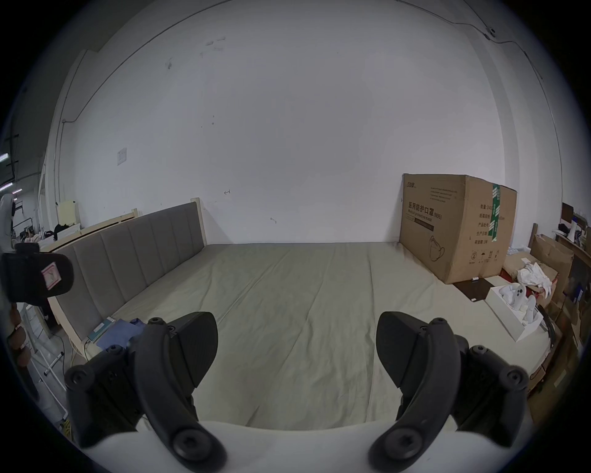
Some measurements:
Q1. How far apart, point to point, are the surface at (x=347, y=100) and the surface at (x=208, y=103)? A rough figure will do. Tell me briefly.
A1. roughly 1023 millimeters

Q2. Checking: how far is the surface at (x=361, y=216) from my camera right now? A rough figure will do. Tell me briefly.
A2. Depth: 1141 millimeters.

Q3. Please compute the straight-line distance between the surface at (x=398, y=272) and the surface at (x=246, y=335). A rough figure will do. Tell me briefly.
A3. 728 millimeters or so.

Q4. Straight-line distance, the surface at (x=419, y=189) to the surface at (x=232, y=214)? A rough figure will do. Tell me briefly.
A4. approx 1268 millimeters

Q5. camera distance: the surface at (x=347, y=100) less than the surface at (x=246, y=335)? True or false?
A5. False

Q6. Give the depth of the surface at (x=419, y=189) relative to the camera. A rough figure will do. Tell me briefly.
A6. About 852 millimeters.

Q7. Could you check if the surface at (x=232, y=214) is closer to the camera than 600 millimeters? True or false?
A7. False

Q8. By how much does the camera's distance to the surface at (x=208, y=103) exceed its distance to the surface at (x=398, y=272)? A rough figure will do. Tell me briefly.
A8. The gap is 223 millimeters.

